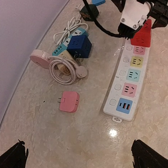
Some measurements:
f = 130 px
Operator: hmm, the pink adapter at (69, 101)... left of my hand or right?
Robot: Left.
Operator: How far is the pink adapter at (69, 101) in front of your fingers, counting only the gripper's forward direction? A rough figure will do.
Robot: 27 centimetres.
